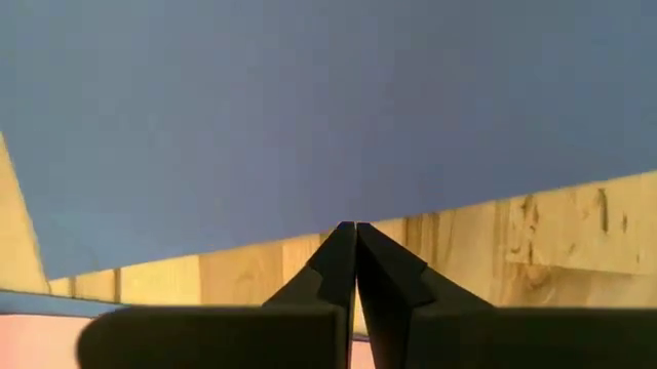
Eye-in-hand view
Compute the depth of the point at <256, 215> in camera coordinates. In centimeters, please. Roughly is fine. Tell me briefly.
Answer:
The depth of the point at <256, 215> is 15 centimeters.
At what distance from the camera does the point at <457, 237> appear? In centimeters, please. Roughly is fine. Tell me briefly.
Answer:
From where the picture was taken, the point at <457, 237> is about 12 centimeters away.
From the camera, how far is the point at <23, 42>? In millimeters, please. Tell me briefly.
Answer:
The z-distance from the camera to the point at <23, 42> is 170 millimeters.
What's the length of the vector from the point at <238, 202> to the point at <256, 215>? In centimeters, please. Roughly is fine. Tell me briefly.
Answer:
Straight-line distance, the point at <238, 202> to the point at <256, 215>: 1 centimeter.
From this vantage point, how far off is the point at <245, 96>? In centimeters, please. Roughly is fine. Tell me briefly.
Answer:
The distance between the lens and the point at <245, 96> is 14 centimeters.
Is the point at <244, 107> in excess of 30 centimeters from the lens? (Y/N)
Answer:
N
